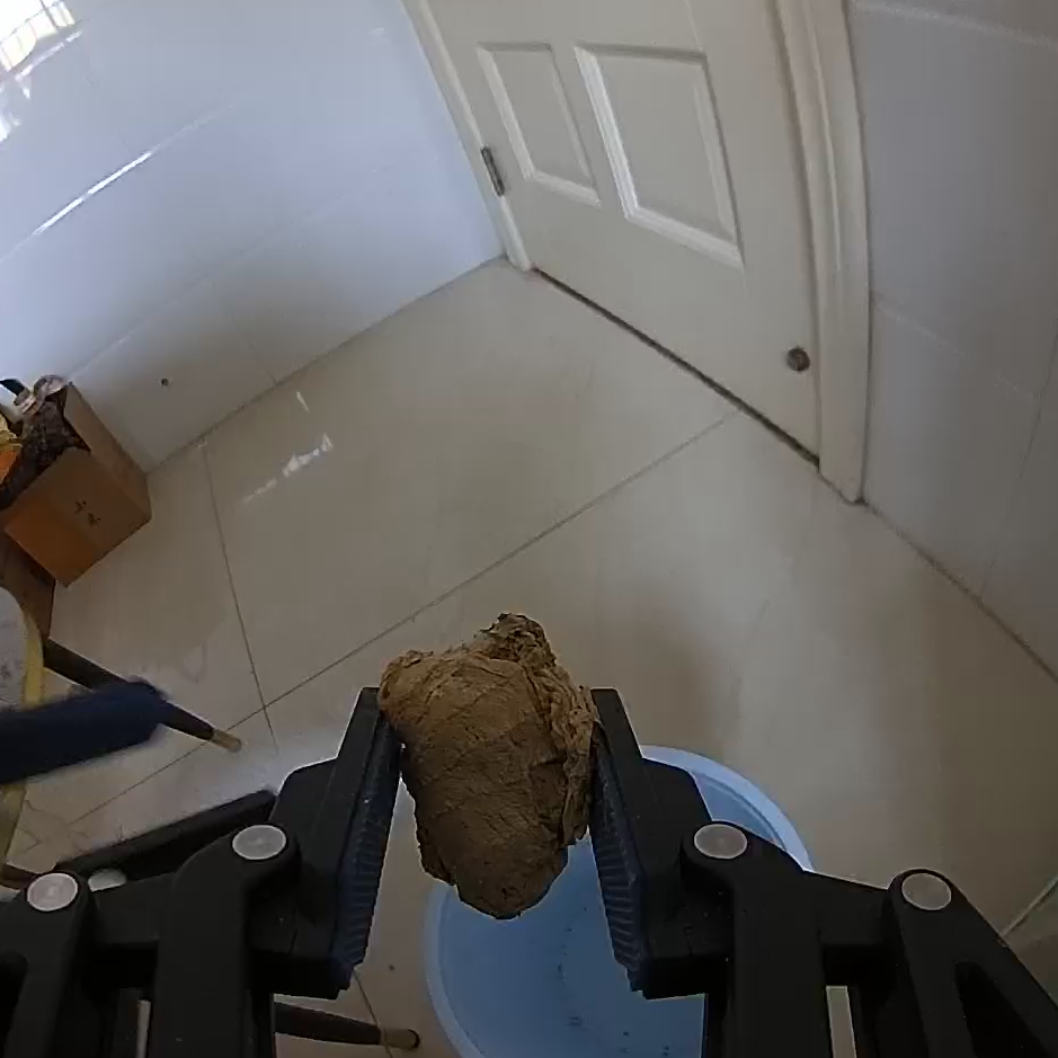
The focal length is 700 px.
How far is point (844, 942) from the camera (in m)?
0.061
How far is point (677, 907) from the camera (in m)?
0.070
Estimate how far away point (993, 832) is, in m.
0.478
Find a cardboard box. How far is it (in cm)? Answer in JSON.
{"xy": [73, 499], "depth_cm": 113.5}
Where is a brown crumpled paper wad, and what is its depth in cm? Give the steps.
Pixel: (496, 781)
Edge pixels: (410, 792), (591, 744)
Size in pixels = sqrt((591 - 410)^2 + (792 - 744)^2) = 187 px
Physical size: about 2.9 cm
Distance = focal length * physical size / size in pixels = 700 * 2.9 / 187 = 10.9 cm
